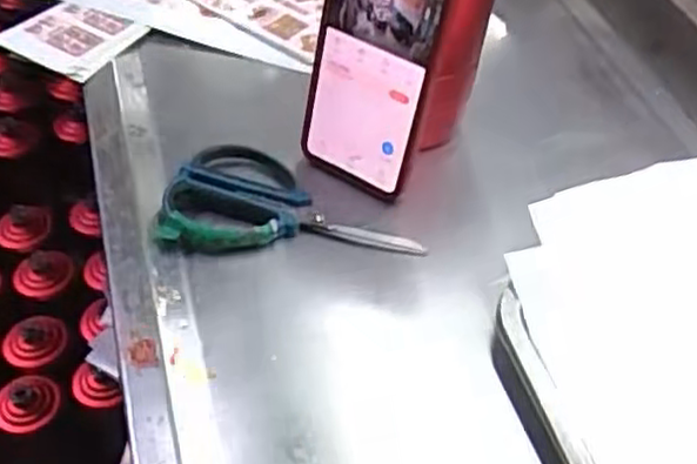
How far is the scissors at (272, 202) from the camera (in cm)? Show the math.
Opposite edges: (156, 242), (420, 244)
Actual span across the view ≈ 16.8 cm
Span in pixels = sqrt((420 - 156)^2 + (244 - 242)^2) = 264 px
Focal length ≈ 810 px
Distance = focal length * actual span / span in pixels = 810 * 16.8 / 264 = 51.5 cm
